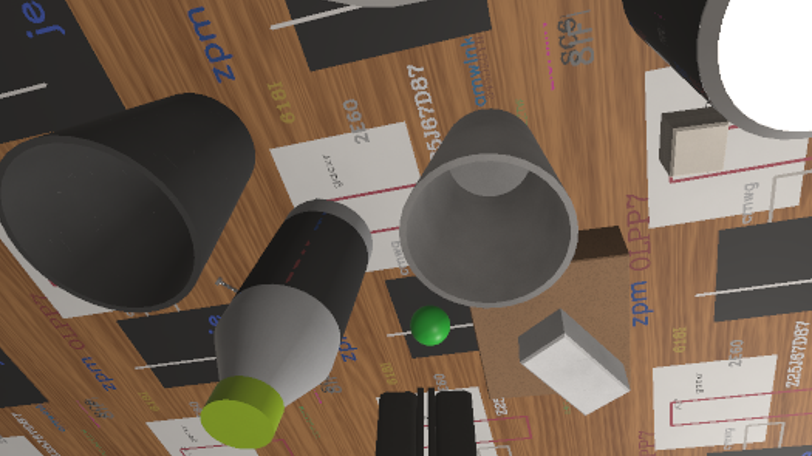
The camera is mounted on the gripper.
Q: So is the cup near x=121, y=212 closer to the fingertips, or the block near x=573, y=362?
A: the block
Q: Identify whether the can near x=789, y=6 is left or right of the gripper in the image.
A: right
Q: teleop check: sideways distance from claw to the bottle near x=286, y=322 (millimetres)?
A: 61 millimeters left
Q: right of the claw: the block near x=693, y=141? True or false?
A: true
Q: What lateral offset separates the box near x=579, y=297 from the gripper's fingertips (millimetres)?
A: 86 millimeters right
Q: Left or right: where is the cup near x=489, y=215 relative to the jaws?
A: right
